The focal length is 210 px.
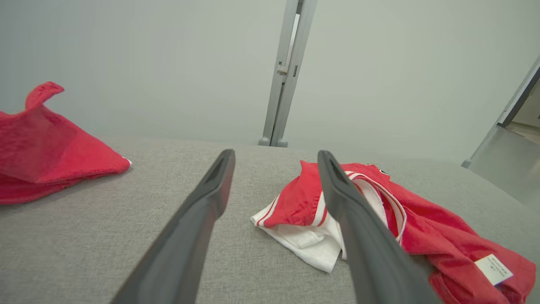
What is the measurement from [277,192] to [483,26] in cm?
91.8

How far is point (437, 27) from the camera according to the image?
2.075 feet

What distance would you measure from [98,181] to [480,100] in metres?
1.22

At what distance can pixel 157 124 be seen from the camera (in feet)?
2.17

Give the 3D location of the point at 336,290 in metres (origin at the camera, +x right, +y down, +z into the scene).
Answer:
(0.064, 0.139, 0.194)

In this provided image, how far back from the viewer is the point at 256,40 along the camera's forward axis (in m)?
0.58

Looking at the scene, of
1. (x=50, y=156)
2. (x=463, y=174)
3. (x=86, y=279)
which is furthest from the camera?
(x=463, y=174)

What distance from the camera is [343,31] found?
1.978ft

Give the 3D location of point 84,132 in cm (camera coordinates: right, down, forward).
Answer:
(-25.1, -1.8, 27.1)

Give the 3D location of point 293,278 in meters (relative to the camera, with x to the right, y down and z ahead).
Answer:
(0.024, 0.129, 0.198)

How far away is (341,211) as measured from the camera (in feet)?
0.26

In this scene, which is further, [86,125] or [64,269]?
[86,125]

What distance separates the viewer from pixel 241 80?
0.63m

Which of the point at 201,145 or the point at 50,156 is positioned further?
the point at 201,145

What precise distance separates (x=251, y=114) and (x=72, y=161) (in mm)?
499

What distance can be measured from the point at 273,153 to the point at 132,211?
0.25 metres

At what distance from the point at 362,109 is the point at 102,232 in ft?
2.52

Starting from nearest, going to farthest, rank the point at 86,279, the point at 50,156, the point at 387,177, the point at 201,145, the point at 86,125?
the point at 86,279 → the point at 50,156 → the point at 387,177 → the point at 201,145 → the point at 86,125

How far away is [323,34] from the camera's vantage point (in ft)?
1.97

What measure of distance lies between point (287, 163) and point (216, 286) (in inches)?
9.14

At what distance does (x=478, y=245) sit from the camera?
23.0cm

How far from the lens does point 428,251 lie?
0.696ft

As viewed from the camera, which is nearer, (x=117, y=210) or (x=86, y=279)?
(x=86, y=279)
